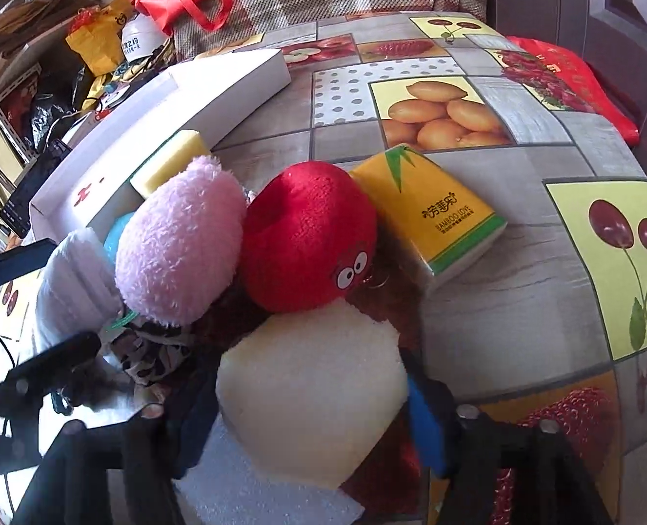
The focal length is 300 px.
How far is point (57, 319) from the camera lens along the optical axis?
0.342 feet

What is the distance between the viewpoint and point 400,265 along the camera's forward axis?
0.451ft

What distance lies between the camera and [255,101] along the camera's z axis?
0.852 ft

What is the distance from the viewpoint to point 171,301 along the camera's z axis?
8.9 cm

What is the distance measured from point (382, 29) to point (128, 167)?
39.8 cm

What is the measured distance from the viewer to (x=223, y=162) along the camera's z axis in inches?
9.06

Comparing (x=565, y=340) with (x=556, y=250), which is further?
(x=556, y=250)

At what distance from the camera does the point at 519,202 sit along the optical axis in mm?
150

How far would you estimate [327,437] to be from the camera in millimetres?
85

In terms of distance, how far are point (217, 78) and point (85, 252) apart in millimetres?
328

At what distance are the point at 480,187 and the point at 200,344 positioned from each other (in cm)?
18.3

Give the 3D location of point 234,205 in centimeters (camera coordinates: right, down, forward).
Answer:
(-3.3, -2.2, 10.9)

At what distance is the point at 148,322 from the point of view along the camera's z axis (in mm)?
117

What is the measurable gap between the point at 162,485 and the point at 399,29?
51.3 cm

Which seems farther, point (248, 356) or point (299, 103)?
point (299, 103)

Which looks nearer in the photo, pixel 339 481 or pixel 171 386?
pixel 339 481

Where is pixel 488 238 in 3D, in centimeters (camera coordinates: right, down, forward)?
(7.4, -1.1, 12.0)

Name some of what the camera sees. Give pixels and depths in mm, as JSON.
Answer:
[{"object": "pale foam slab", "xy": [260, 500], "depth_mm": 85}, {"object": "yellow tissue pack", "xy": [441, 217], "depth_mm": 124}, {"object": "fruit-print worktop", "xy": [534, 281], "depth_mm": 124}, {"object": "pink plush ball", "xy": [182, 246], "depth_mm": 88}, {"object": "cream sponge block", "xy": [309, 393], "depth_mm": 92}, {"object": "red plush toy", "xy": [309, 242], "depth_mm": 104}]
